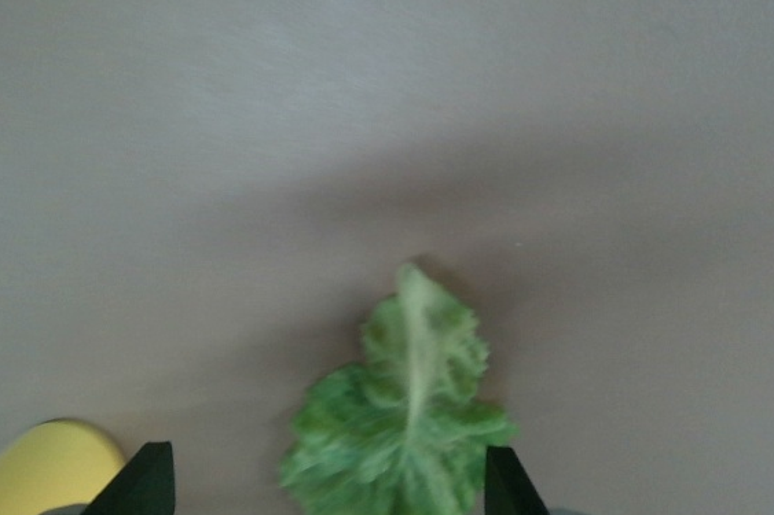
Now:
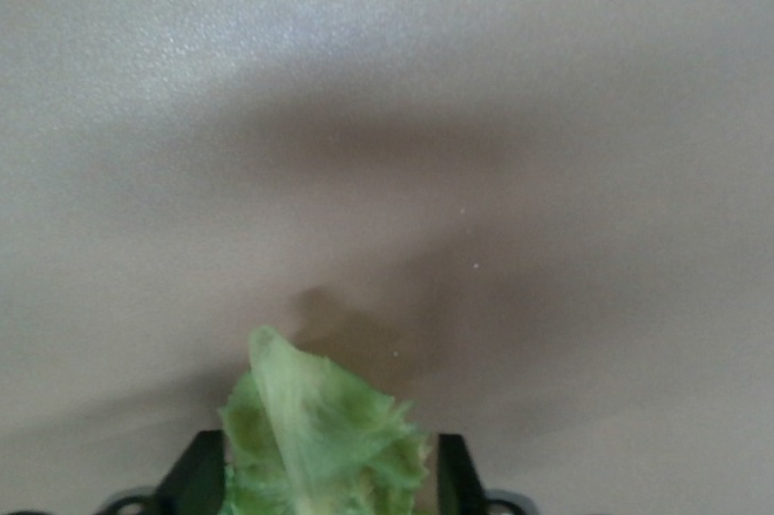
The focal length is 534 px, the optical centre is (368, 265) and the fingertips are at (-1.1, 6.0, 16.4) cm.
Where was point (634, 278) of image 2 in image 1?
[613, 255]
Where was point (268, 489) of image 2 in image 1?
[387, 377]
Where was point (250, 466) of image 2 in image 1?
[377, 362]
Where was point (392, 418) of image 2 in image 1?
[469, 326]
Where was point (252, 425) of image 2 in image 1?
[383, 334]
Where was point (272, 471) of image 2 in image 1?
[392, 364]
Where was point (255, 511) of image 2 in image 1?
[380, 390]
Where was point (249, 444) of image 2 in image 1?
[380, 346]
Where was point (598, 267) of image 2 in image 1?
[591, 247]
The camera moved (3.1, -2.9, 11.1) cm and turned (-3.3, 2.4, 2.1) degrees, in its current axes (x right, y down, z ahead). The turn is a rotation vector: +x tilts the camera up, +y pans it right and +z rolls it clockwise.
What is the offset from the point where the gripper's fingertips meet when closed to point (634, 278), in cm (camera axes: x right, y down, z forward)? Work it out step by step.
Match in image 1: (613, 255)
Lens distortion: small
Without the rotation = (613, 255) rotated by (3.3, -2.4, -2.1) degrees = (586, 216)
Parallax in y = 216 - 278 = -62 px
Pixels from centre = 216 - 265 = -49 px
Depth = (focal length * move down - pixels from centre * move ahead) / parallax = (534 * (-2.9) - (-49) * 11.1) / (-62) = (-1548.6 - (-543.9)) / (-62) = -1004.7 / (-62) = 16.2 cm
Right of the camera = (x - centre x) * depth / focal length = (634 - 368) * 16.2 / 534 = 8.1 cm
Down from the camera = (y - centre y) * depth / focal length = (278 - 265) * 16.2 / 534 = 0.4 cm
Offset = (right, down, depth) - fingertips = (8.1, 0.4, 16.2) - (-1.1, 6.0, 16.4) = (9.2, -5.6, -0.2) cm
Between the fingers? no
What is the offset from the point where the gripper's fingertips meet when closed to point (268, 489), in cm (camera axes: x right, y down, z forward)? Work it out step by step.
Match in image 1: (387, 377)
Lens distortion: small
Without the rotation = (387, 377) rotated by (3.3, -2.4, -2.1) degrees = (368, 345)
Parallax in y = 345 - 489 = -144 px
Pixels from centre = 345 - 265 = 80 px
Depth = (focal length * move down - pixels from centre * move ahead) / parallax = (534 * (-2.9) - 80 * 11.1) / (-144) = (-1548.6 - 888) / (-144) = -2436.6 / (-144) = 16.9 cm
Right of the camera = (x - centre x) * depth / focal length = (268 - 368) * 16.9 / 534 = -3.2 cm
Down from the camera = (y - centre y) * depth / focal length = (489 - 265) * 16.9 / 534 = 7.1 cm
Offset = (right, down, depth) - fingertips = (-3.2, 7.1, 16.9) - (-1.1, 6.0, 16.4) = (-2.1, 1.1, 0.5) cm
Between the fingers? maybe
